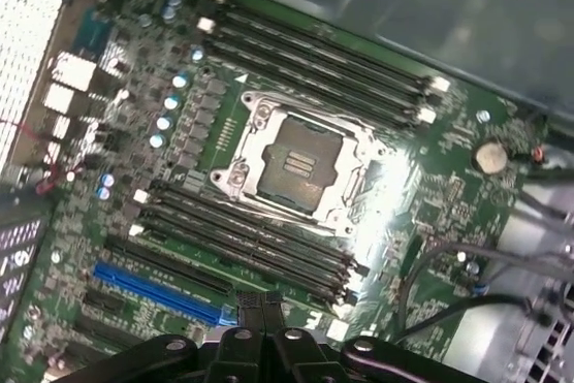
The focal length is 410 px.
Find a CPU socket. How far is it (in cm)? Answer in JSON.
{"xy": [301, 158], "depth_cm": 26.8}
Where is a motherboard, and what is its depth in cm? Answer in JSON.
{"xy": [281, 155], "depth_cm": 26.8}
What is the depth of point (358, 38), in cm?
26.5
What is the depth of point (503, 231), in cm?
27.4
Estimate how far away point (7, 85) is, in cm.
21.2
